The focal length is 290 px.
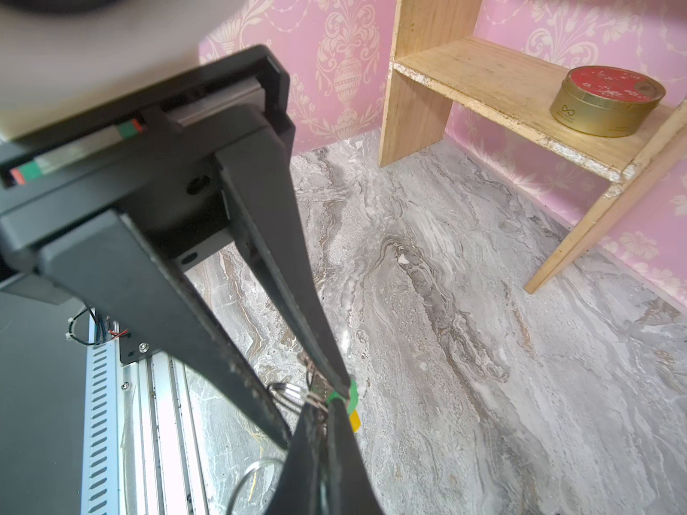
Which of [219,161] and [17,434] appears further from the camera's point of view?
[17,434]

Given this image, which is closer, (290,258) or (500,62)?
(290,258)

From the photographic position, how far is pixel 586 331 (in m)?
0.46

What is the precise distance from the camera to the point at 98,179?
6.8 cm

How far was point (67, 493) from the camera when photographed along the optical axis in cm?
31.8

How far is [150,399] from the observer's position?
0.38 m

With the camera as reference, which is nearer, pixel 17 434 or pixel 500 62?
pixel 17 434

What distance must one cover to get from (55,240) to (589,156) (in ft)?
1.53

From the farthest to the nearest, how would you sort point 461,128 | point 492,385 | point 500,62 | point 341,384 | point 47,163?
point 461,128 > point 500,62 > point 492,385 > point 341,384 > point 47,163

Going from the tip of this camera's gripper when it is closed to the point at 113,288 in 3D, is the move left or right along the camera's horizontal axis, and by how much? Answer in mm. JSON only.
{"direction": "left", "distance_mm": 48}

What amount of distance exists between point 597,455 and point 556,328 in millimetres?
152

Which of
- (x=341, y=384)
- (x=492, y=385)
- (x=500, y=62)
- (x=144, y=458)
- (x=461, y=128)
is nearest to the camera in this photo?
(x=341, y=384)

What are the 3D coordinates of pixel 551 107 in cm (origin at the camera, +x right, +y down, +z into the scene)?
(27.7, -19.0, 40.7)

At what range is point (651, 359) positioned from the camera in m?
0.44

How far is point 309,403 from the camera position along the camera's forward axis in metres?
0.09

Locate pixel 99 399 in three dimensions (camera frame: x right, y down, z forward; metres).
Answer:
(-0.336, 0.183, 0.376)

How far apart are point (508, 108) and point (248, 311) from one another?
0.47 metres

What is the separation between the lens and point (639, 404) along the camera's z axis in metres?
0.40

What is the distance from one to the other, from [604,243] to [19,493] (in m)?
0.93

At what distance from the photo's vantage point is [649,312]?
0.48 m

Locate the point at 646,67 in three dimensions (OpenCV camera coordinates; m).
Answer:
(0.431, -0.256, 0.443)

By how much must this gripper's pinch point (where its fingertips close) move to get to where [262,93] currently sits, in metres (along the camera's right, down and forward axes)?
(-0.020, -0.102, 0.003)

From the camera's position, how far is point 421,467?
352mm

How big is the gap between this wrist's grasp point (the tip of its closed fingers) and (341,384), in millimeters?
12

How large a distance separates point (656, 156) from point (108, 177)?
0.44 m

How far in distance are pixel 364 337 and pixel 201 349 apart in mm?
384

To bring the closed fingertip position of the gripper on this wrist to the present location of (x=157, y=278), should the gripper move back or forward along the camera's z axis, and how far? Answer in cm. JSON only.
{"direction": "back", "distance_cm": 2.5}
